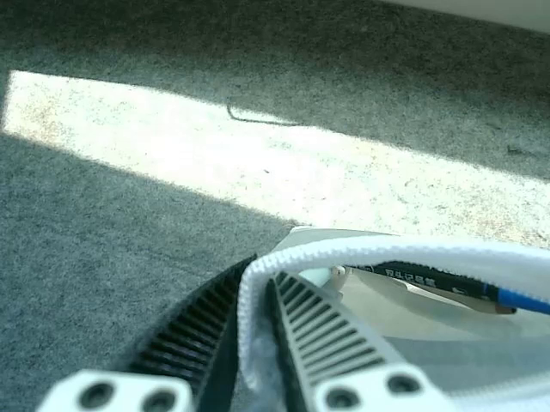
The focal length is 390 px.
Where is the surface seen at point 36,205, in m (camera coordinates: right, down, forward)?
(-0.181, 0.001, 0.299)

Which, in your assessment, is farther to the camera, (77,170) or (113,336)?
(77,170)

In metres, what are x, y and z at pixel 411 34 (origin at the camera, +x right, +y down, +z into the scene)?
(0.126, -0.153, 0.353)

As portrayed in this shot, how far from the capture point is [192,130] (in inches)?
12.63

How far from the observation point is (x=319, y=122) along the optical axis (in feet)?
1.066

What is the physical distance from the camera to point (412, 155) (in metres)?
0.316

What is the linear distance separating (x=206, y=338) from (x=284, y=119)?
25.3cm

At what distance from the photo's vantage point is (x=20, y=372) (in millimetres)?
261

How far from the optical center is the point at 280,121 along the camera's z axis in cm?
32.5

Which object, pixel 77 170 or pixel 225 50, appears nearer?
pixel 77 170

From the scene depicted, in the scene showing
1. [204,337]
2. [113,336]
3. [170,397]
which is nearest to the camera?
[170,397]

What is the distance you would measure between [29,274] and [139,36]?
22.0 centimetres

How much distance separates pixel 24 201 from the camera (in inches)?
11.79

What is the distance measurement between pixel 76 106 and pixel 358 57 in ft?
0.807

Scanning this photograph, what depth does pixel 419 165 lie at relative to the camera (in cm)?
31.3

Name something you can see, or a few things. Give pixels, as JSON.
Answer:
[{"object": "black pen", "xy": [430, 278]}]

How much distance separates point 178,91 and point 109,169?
8.8 centimetres

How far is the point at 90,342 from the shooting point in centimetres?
26.8
